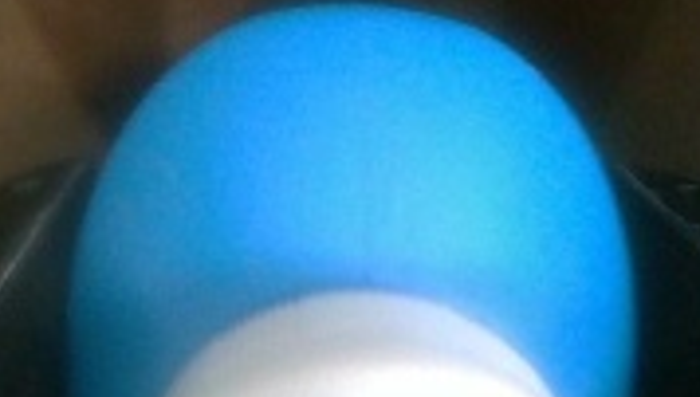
Judging by eye, pixel (682, 163) is 10.8 cm from the camera.
Of pixel (568, 1) and pixel (159, 1), nearest the camera position is pixel (568, 1).
Measured from the camera, pixel (68, 127) is 13.6 cm away.
Pixel (53, 115) lies at roughly 12.8 cm from the camera.
